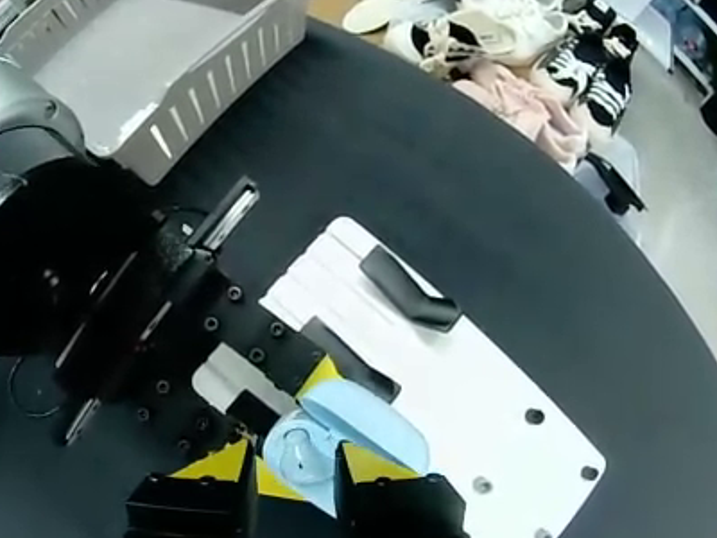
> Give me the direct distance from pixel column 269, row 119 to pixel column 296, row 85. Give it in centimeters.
4.6
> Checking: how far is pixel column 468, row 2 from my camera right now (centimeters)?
61.8
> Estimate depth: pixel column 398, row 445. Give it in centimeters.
11.1
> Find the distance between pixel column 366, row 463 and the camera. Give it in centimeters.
9.0
